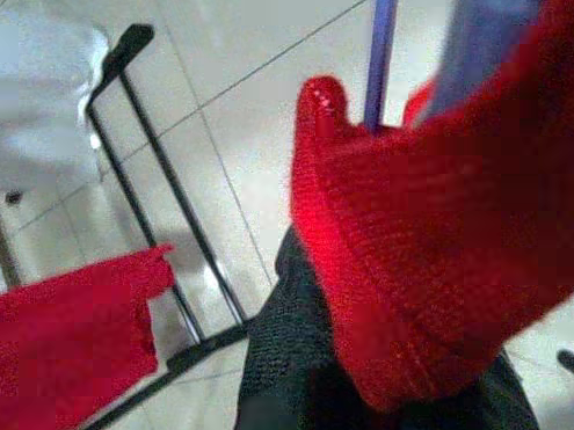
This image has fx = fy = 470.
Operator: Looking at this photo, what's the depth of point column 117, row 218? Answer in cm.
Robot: Somewhere near 107 centimeters.
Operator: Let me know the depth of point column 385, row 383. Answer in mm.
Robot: Around 57 millimeters.
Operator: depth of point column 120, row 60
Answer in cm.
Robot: Around 96 centimeters.
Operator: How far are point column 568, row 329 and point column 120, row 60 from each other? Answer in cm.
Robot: roughly 94 centimeters
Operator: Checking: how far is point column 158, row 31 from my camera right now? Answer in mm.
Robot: The depth is 912 millimeters.
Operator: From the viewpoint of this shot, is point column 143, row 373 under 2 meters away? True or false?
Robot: true
